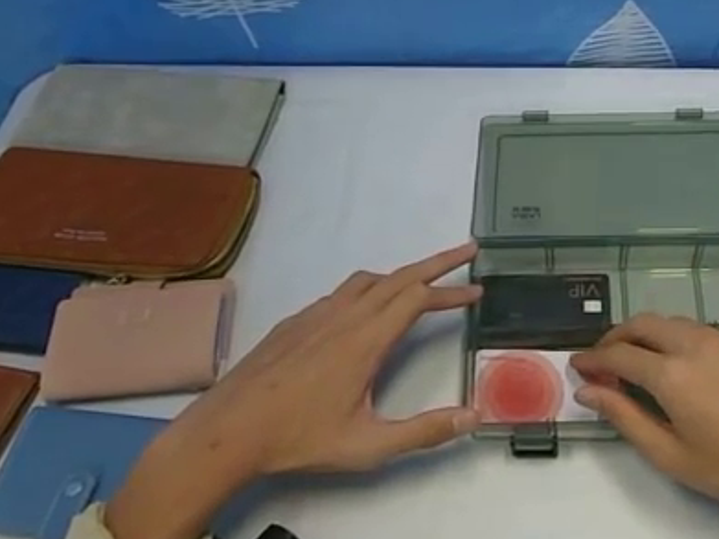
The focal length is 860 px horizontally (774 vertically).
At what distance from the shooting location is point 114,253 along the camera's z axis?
61.7cm

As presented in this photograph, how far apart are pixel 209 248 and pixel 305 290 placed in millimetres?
71

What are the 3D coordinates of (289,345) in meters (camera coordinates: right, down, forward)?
(-0.037, 0.046, 0.507)

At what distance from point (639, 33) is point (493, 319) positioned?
28.3 centimetres

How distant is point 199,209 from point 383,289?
171mm

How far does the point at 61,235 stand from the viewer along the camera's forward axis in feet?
2.062

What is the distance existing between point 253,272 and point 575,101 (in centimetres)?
27.3

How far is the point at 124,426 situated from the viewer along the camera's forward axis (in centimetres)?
56.5

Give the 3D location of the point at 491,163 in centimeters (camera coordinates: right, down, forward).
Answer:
(9.4, -8.4, 61.5)

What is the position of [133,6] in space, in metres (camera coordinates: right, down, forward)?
(-0.170, -0.222, 0.676)

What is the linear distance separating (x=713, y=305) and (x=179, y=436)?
12.74 inches

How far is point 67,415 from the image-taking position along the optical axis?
0.576 meters

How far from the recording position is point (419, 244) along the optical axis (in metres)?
0.582

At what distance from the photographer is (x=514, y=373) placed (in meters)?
0.523

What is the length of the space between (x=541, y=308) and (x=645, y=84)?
231 mm

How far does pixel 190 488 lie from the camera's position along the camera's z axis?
1.514ft

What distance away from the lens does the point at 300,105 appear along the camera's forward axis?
0.684 m

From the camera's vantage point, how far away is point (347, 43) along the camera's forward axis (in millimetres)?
689
